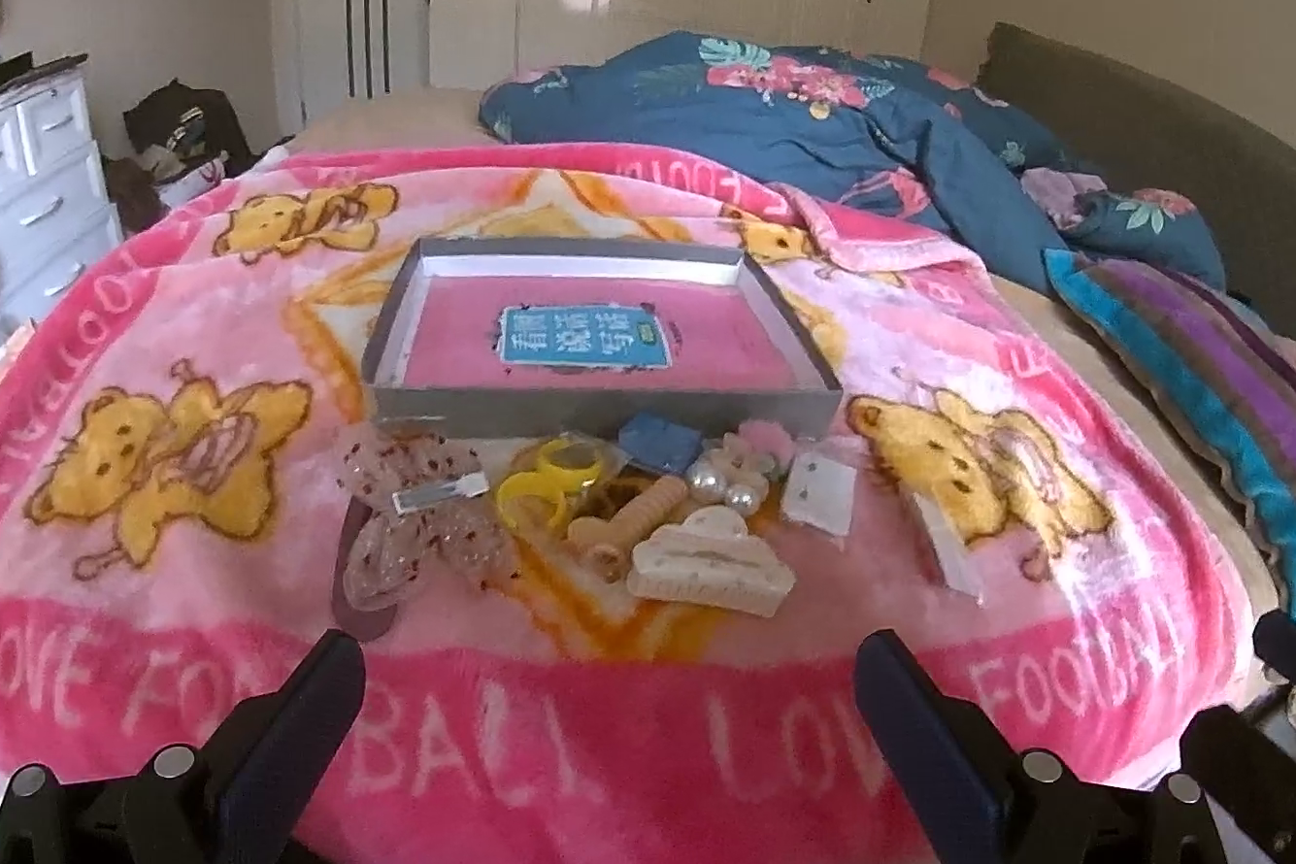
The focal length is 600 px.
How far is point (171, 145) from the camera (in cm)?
139.3
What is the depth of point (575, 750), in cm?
22.4
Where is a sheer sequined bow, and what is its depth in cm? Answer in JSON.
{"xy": [423, 521], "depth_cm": 26.5}
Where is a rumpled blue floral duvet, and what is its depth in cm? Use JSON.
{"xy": [802, 119], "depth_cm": 64.8}
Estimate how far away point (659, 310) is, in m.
0.491
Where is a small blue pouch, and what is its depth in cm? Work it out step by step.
Position in the image: (656, 442)
Edges: (618, 430), (695, 459)
Apparent size = √((695 − 618)² + (459 − 430)²) = 82 px
Real size ≈ 4.6 cm
Depth = focal length × real size ÷ apparent size = 600 × 4.6 ÷ 82 = 33.7 cm
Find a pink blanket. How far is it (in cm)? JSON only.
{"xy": [122, 653], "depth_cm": 21.4}
